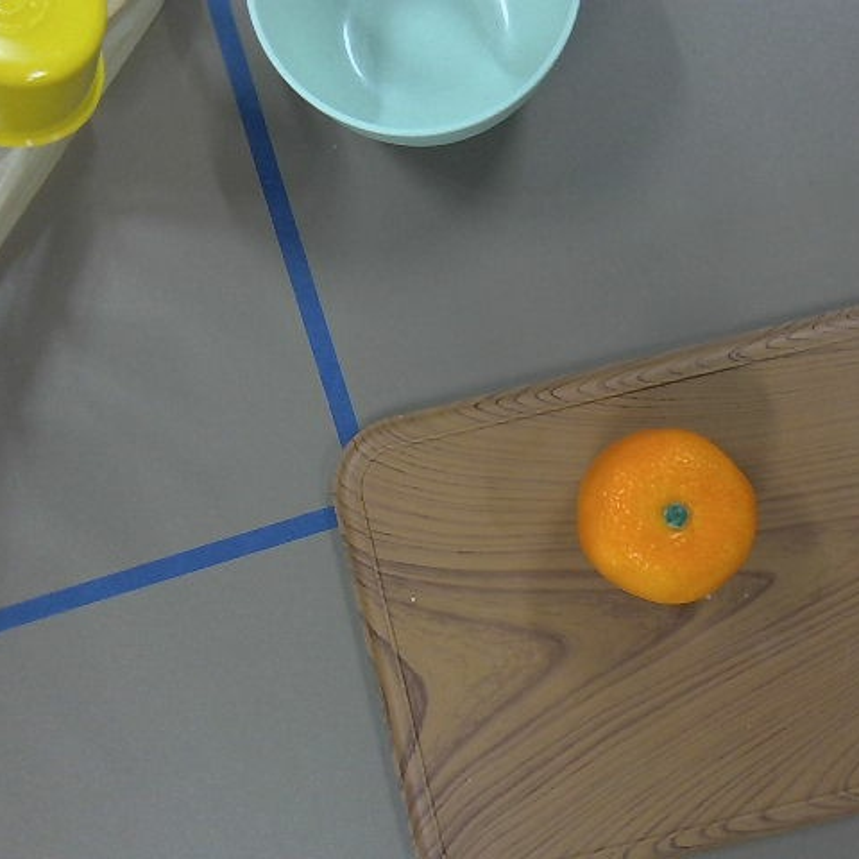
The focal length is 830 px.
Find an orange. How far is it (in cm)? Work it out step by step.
Position in the image: (664, 505)
Endpoints: (602, 451), (727, 577)
Size in the image = √((727 - 602)² + (577 - 451)²) = 177 px
Actual size ≈ 6.9 cm
Depth = focal length · actual size / size in the image = 830 · 6.9 / 177 = 32.4 cm
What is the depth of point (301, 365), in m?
0.385
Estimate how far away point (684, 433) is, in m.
0.331
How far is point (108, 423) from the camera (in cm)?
38.5
